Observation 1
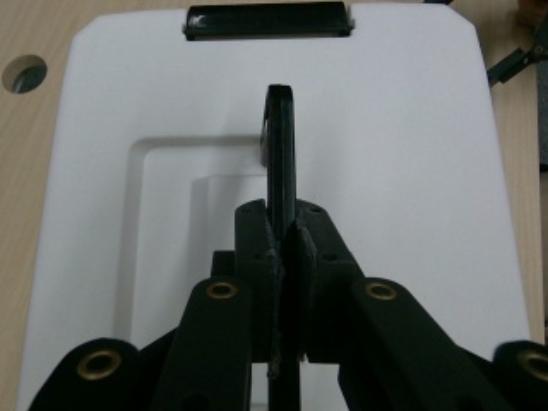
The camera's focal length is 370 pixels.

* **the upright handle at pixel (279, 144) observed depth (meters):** 0.100
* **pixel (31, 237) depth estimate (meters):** 0.321
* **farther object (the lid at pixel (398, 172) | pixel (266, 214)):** lid at pixel (398, 172)
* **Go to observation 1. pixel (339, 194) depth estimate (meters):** 0.128
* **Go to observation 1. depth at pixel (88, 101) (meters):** 0.132
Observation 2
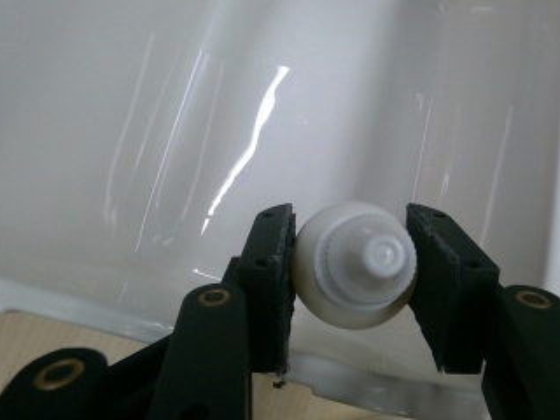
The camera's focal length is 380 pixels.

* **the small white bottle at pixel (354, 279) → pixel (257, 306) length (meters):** 0.021
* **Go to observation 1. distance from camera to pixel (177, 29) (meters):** 0.145
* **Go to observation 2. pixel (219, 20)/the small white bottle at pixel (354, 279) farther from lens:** pixel (219, 20)
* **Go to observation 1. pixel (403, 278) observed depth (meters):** 0.118
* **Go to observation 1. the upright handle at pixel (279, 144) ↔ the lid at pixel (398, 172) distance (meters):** 0.051
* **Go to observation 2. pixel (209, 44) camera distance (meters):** 0.249
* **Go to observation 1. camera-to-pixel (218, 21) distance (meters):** 0.137
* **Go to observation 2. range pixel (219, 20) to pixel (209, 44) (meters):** 0.019
